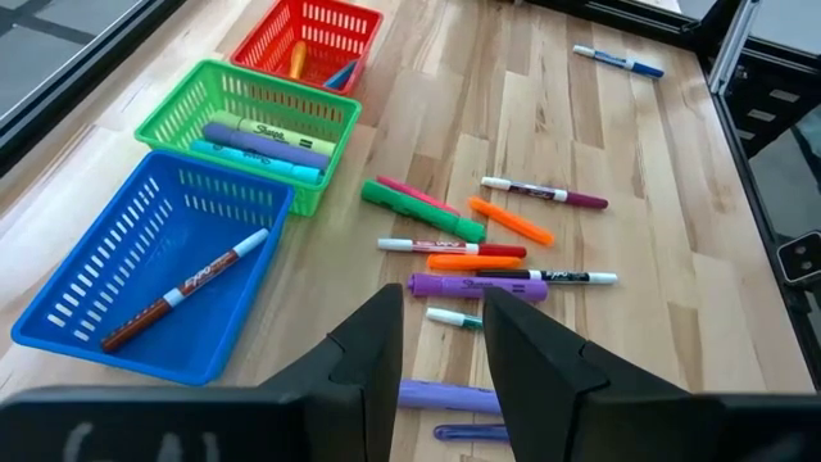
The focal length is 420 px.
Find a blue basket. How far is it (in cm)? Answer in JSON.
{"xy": [189, 205], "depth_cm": 34.6}
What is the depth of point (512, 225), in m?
0.41
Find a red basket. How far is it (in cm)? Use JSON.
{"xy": [335, 25], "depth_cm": 48.8}
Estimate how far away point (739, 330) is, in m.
0.39
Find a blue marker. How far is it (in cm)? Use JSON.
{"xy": [629, 64], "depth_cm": 61.4}
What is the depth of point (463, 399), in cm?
29.7
